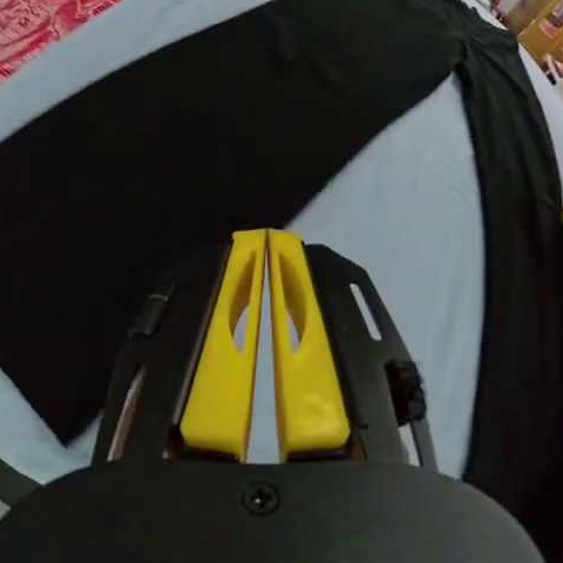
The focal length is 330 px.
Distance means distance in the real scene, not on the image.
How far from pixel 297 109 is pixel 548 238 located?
409mm

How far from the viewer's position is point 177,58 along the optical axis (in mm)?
278

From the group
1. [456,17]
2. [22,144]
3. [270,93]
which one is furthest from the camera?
[456,17]

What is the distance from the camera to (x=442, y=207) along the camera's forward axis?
338 mm

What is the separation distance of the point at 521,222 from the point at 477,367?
21.8 centimetres

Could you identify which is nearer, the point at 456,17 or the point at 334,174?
the point at 334,174

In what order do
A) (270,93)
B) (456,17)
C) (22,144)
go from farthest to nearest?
1. (456,17)
2. (270,93)
3. (22,144)

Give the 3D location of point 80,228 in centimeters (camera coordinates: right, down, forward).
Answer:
(-15.2, -3.7, 21.9)

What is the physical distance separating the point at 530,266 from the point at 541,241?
0.06 meters

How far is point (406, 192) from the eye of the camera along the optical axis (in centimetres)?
32.5

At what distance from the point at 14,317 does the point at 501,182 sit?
0.56m

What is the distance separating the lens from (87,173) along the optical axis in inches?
8.98

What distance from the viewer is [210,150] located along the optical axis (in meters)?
0.26

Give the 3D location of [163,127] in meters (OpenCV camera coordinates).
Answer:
(-0.103, -0.134, 0.256)

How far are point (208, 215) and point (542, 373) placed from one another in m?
0.43

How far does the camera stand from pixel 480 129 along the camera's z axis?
39.9cm

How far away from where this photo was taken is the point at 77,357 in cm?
20.2

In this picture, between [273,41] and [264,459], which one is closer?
[264,459]

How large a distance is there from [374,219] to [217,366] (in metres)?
0.26

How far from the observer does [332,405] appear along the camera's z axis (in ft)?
0.23

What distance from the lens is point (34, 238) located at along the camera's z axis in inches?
8.09

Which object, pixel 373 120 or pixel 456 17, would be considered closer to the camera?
pixel 373 120

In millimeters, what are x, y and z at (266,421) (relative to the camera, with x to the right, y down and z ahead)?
(-10, 102, 229)
